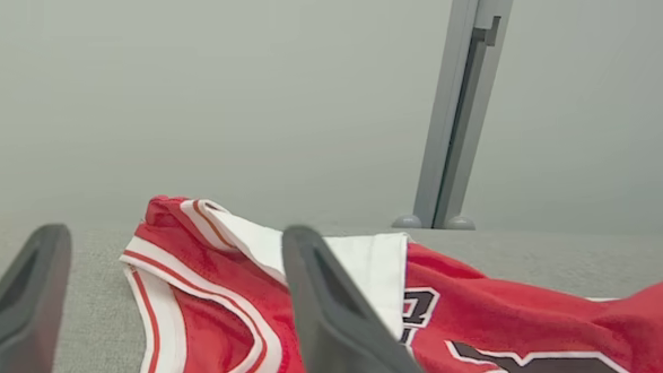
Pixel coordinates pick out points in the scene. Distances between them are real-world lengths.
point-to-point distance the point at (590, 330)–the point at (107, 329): 24.4 cm.
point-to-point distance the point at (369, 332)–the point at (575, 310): 25.0 cm.
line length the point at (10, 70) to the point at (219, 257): 48.4 cm.
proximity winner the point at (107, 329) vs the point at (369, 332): The point at (369, 332).
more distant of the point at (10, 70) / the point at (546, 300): The point at (10, 70).
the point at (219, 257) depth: 32.2 cm.
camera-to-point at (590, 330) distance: 28.5 cm.
